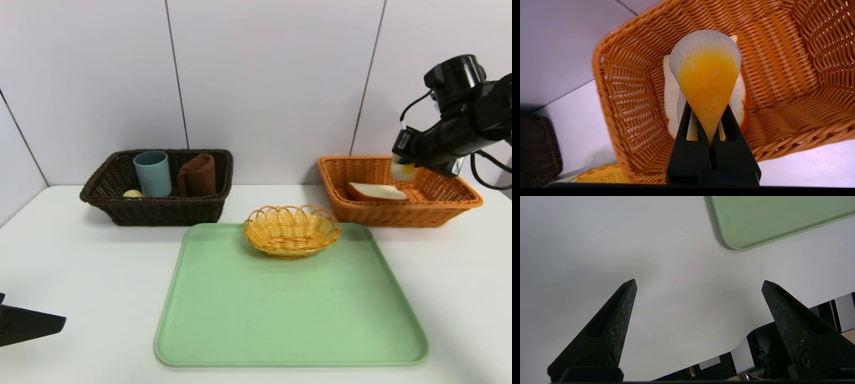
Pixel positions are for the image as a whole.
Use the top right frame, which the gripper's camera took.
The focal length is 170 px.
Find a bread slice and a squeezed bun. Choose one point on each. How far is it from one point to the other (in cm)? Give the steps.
Bread slice: at (670, 104), depth ≈ 21.5 cm
Squeezed bun: at (707, 76), depth ≈ 8.4 cm
Difference in the image plane ≈ 3.9 cm
Depth difference = 21.5 - 8.4 = 13.1 cm
Distance = √(difference in the image plane² + depth difference²) = √(3.9² + 13.1²) = 13.7 cm
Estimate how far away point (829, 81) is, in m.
0.193
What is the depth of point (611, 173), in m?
0.285
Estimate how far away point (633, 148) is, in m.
0.220
